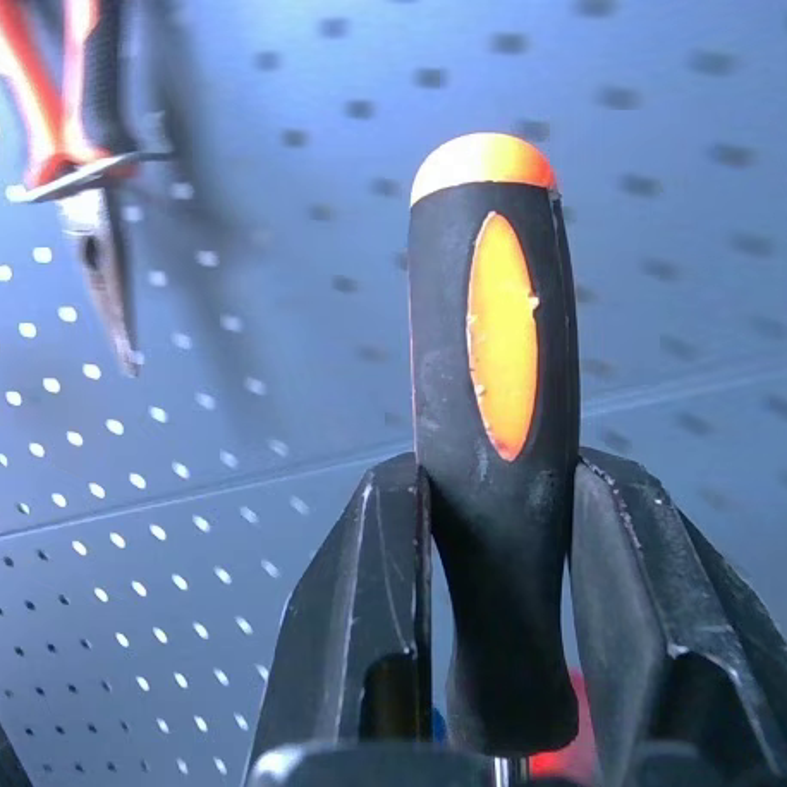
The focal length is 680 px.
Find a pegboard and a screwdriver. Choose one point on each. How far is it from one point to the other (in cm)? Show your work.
Pegboard: at (784, 258), depth: about 19.5 cm
Screwdriver: at (492, 396), depth: about 8.9 cm
Offset in the image plane: about 10.3 cm
Depth offset = 19.5 - 8.9 = 10.6 cm
Distance = sqrt(offset in the image plane^2 + depth offset^2) = sqrt(10.3^2 + 10.6^2) = 14.8 cm
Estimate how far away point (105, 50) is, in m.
0.216
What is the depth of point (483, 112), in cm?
20.3
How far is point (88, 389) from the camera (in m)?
0.282
